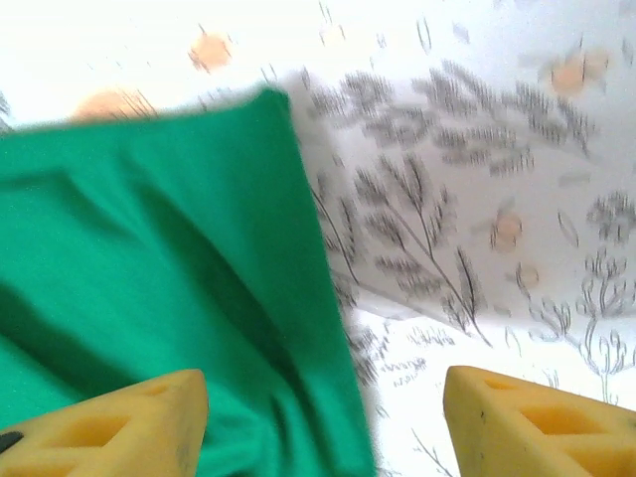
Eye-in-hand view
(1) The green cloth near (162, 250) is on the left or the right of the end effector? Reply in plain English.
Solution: Compared with the jaws, the green cloth near (162, 250) is off to the left.
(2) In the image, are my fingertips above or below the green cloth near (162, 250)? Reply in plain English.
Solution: The fingertips appear below the green cloth near (162, 250) in the image.
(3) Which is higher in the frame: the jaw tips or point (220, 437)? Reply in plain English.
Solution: In the frame, the jaw tips appear higher than point (220, 437).
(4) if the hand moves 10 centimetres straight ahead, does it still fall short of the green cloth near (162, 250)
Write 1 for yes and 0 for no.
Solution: 0
